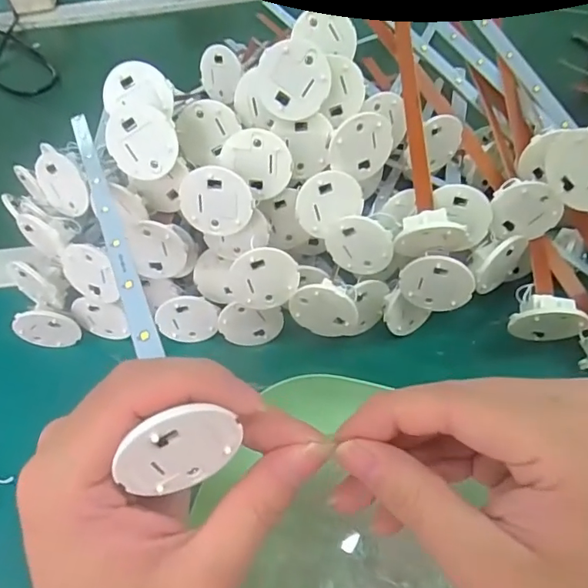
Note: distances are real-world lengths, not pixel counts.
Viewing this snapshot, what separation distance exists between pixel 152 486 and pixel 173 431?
2.5cm

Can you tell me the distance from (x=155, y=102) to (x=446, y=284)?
0.187 metres

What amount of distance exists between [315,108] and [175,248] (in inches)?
4.24

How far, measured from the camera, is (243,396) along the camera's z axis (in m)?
0.159

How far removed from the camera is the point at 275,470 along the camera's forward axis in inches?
6.50

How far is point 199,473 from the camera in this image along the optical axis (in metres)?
0.165

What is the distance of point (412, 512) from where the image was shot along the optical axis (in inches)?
6.24

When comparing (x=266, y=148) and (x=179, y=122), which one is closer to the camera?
(x=266, y=148)

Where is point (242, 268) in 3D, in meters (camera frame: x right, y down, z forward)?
(-0.027, -0.013, 0.273)

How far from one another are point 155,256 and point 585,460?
226 mm

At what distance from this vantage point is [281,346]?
322mm

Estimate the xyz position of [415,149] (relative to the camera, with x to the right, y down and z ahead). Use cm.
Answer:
(6.9, -8.3, 29.1)

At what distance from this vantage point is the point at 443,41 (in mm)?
385

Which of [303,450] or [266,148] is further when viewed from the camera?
[266,148]

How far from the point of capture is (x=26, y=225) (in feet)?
0.991

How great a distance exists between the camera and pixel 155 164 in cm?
27.3

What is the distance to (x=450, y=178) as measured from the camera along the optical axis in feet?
1.139

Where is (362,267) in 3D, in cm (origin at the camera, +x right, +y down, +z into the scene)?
(4.0, -1.5, 29.7)

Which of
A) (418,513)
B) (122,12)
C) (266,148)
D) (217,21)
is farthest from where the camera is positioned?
(217,21)

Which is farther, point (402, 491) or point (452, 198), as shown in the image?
point (452, 198)

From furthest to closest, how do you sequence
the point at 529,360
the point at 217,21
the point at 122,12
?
the point at 217,21
the point at 122,12
the point at 529,360

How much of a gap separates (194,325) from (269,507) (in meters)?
0.173

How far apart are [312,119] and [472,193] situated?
3.79 inches
